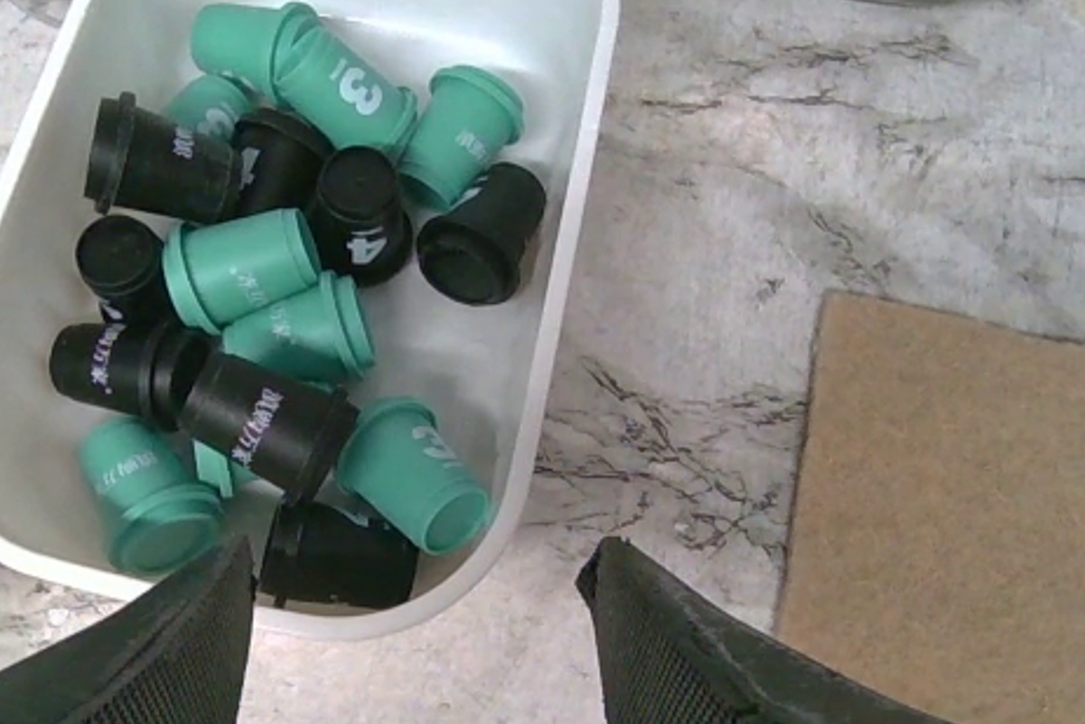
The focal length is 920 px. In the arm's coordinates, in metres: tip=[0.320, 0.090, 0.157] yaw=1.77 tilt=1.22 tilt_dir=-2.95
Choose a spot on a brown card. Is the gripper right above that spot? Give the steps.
Brown card: at (954, 493)
Spot straight below the gripper: (421, 674)
Error right in the image ≈ 0.171 m
Error up in the image ≈ 0.054 m
Image right, in the arm's axes = (cos(yaw), sin(yaw)) = (cos(1.77), sin(1.77)) = (-0.198, 0.980)
Image up, in the arm's axes = (-sin(yaw), cos(yaw)) = (-0.980, -0.198)
Move = error right × image right + error up × image up = 0.171 × (-0.198, 0.980) + 0.054 × (-0.980, -0.198) = (-0.087, 0.157) m
Goal = tip + move = (0.320, 0.090) + (-0.087, 0.157) = (0.233, 0.247) m
Length of the move = √((-0.087)² + 0.157²) = 0.179 m
Lined up (within 0.02 m)? 0.179 ≥ 0.02, so no
